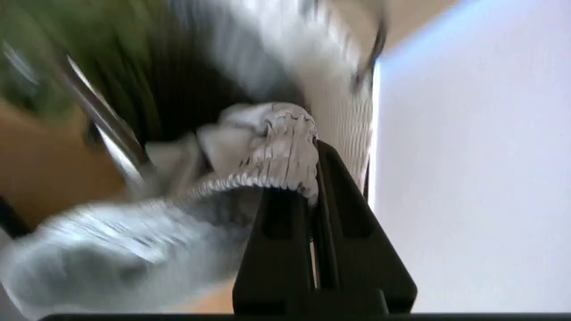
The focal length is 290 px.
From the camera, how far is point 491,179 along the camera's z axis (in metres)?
0.562

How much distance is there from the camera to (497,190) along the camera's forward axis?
0.548 metres

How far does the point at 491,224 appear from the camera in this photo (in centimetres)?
54.7

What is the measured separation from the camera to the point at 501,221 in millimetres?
530

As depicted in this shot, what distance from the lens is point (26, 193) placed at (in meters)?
0.522

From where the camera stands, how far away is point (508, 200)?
0.528 m
